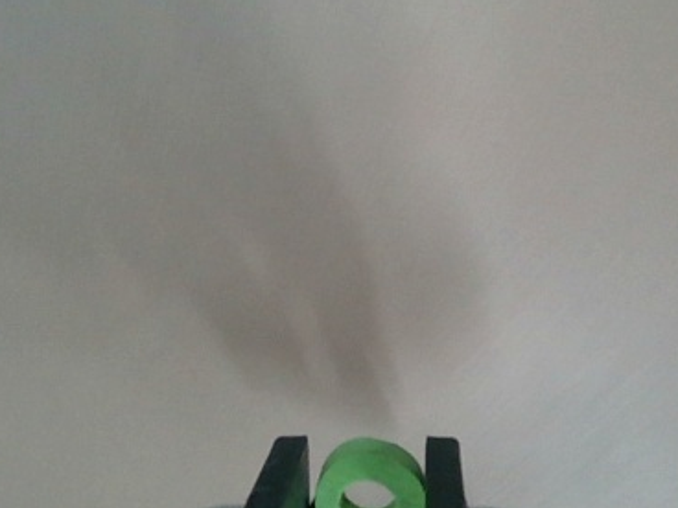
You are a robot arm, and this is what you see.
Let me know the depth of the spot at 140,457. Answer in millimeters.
about 207 mm
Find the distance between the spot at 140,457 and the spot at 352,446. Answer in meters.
about 0.083 m
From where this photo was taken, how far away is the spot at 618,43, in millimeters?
about 184 mm
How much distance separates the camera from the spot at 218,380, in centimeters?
about 20.3 cm
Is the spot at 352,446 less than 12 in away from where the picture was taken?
yep
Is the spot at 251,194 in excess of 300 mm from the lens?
nope
